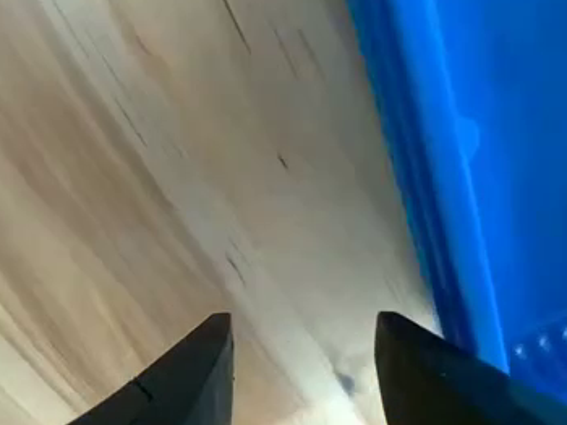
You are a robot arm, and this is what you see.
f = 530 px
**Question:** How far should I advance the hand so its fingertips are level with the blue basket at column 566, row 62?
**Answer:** Something like 0.043 meters.

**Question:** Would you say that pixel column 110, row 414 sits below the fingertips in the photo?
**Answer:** Yes.

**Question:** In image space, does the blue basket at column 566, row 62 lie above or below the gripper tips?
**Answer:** In the shot, the blue basket at column 566, row 62 is above the gripper tips.

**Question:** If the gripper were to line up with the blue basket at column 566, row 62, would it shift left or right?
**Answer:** For the blue basket at column 566, row 62, it's right.

